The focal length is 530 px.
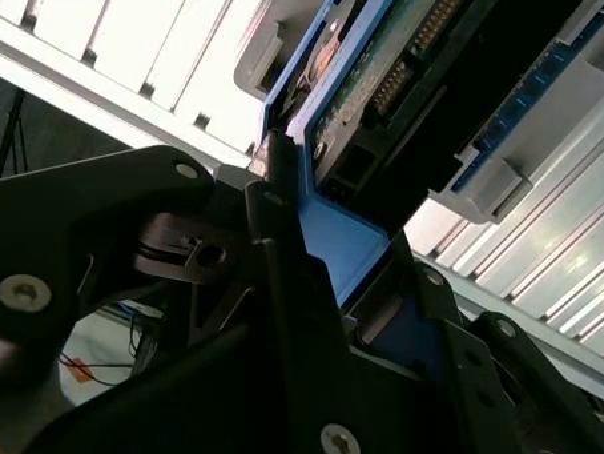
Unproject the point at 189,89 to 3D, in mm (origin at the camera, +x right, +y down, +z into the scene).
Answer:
(-72, -88, 337)

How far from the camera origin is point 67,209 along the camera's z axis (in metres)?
0.085

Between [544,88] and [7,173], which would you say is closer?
[544,88]

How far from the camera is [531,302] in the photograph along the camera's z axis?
425 millimetres

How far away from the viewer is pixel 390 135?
0.126m

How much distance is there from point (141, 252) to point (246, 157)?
25.9cm

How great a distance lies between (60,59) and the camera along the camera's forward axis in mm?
326

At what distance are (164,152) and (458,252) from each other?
326mm

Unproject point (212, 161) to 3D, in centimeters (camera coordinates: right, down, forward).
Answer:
(-6.2, -4.5, 36.3)

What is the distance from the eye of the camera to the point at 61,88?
33.4cm

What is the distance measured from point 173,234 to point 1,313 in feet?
0.150

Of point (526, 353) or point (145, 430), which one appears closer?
point (145, 430)

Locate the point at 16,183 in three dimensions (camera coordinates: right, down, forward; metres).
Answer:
(-0.047, -0.007, 0.085)

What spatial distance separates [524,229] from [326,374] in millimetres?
354

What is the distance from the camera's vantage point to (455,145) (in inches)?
4.94

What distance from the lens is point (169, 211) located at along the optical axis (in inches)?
4.11

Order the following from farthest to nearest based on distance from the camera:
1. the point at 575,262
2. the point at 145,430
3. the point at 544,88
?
the point at 575,262 > the point at 544,88 > the point at 145,430

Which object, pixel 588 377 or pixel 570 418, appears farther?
pixel 588 377

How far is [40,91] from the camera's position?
33.5 centimetres

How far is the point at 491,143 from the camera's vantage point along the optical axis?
0.328 m

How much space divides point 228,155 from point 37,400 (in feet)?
0.991

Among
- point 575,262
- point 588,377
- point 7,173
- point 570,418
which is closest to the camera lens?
point 570,418

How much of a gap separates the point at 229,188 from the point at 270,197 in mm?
11
